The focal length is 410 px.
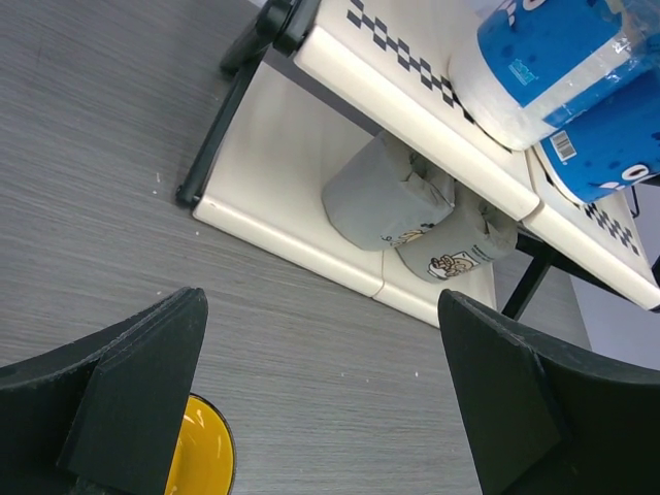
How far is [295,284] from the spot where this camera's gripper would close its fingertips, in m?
0.293

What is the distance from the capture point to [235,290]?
0.395m

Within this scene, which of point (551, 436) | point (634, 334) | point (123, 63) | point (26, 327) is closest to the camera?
point (551, 436)

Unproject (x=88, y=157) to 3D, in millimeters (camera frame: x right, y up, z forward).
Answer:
(-218, 83, 361)

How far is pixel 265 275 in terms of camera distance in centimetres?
42.1

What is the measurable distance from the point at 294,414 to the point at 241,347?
0.263 feet

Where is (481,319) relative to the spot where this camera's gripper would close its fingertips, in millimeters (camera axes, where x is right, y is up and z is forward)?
(45, -1, -37)

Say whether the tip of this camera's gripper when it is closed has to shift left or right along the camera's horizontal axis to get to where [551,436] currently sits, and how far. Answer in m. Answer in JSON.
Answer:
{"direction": "right", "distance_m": 0.046}

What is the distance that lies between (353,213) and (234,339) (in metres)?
0.182

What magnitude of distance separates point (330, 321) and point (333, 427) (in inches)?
4.27

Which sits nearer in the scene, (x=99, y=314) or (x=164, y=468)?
(x=164, y=468)

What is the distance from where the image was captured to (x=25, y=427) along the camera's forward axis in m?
0.061

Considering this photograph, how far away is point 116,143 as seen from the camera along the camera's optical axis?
1.252 ft

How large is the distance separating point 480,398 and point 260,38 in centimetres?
22.9

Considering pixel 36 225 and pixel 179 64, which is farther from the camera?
pixel 179 64

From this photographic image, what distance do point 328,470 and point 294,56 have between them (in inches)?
13.74

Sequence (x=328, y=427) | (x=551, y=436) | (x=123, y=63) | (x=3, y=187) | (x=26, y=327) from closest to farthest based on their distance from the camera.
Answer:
(x=551, y=436) → (x=26, y=327) → (x=3, y=187) → (x=328, y=427) → (x=123, y=63)

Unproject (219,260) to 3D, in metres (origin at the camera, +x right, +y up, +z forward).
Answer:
(-0.110, -0.010, 0.397)

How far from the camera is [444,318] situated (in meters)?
0.145

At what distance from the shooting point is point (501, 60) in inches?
11.73

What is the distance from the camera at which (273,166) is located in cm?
45.4

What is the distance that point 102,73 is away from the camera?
40.3 centimetres

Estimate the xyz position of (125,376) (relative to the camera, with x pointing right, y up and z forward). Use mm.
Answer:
(-47, -29, 91)

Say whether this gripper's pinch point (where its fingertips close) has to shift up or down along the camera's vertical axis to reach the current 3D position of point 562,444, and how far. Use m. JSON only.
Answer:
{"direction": "down", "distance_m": 0.018}

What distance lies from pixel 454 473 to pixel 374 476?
0.394 feet

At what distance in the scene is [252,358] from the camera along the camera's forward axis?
37.6 centimetres

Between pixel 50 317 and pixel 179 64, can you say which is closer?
pixel 50 317
